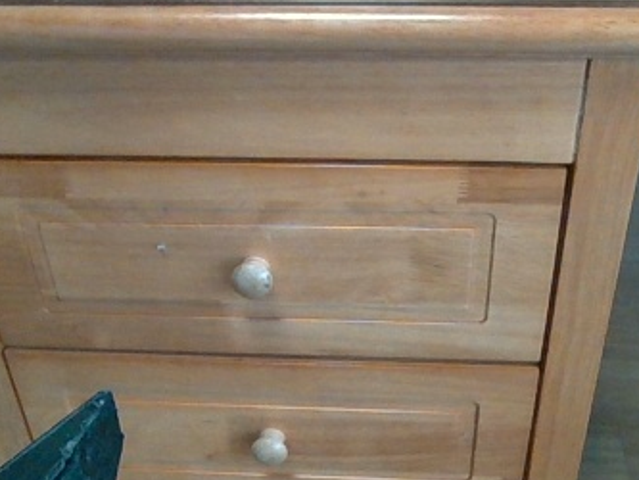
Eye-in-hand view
1. depth of the spot at (183, 373)
(Unit: metres) Reply in plain English.
I'd estimate 0.534 meters.
2. Range to the spot at (557, 390), in metres? Reply in plain English.
That's 0.509 meters.
3. Order the spot at (369, 62) and the spot at (73, 346) by distance to the camera: which is closest? Reply in plain English.
the spot at (369, 62)
